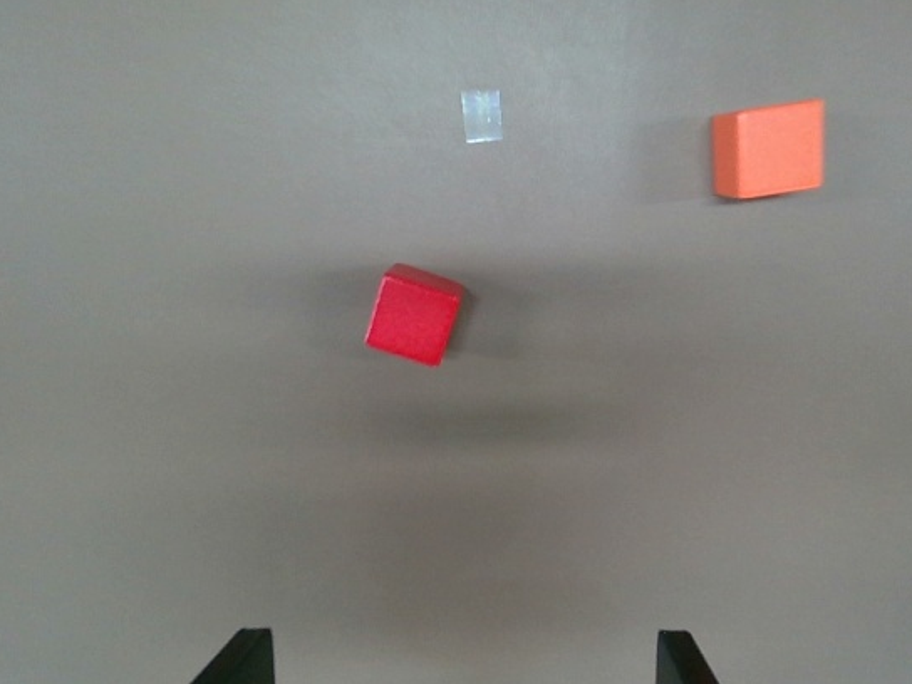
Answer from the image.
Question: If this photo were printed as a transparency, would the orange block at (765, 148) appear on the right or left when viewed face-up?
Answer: Right.

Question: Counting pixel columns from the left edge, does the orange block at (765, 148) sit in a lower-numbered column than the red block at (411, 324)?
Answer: No.

